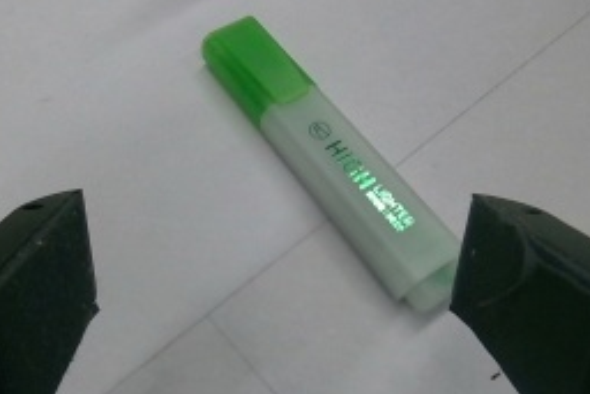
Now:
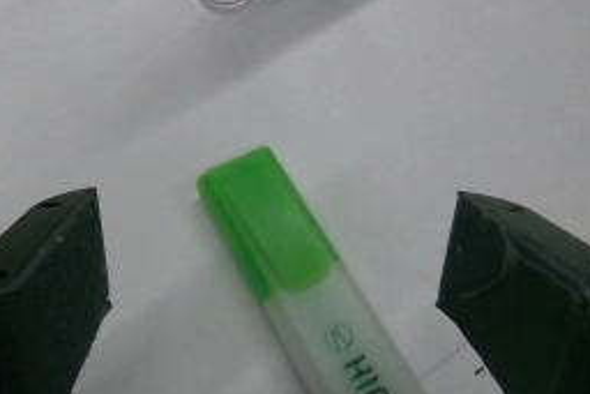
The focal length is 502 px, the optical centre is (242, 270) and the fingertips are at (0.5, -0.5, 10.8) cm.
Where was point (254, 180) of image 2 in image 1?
[246, 35]
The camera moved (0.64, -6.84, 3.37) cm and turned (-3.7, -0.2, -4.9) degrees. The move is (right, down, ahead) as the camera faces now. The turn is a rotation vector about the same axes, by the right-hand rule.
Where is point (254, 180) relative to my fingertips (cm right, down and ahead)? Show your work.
In image 1: (246, 35)
Lens distortion: small
Corrected for the turn = (246, 35) rotated by (3.7, 0.2, 4.9) degrees = (270, -4)
Parallax in y = -4 − 180 = -184 px
Pixels from centre = -4 − 270 = -274 px
Depth = (focal length × move down − pixels from centre × move ahead) ÷ parallax = (502 × (-6.84) − (-274) × 3.37) ÷ (-184) = (-3433.68 − (-923.38)) ÷ (-184) = -2510.3 ÷ (-184) = 13.6 cm
Right of the camera = (x − centre x) × depth ÷ focal length = (254 − 242) × 13.6 ÷ 502 = 0.3 cm
Down from the camera = (y − centre y) × depth ÷ focal length = (180 − 270) × 13.6 ÷ 502 = -2.4 cm
From the fingertips = (right, down, depth) − fingertips = (0.3, -2.4, 13.6) − (0.5, -0.5, 10.8) = (-0.2, -1.9, 2.8) cm
Between the fingers? no
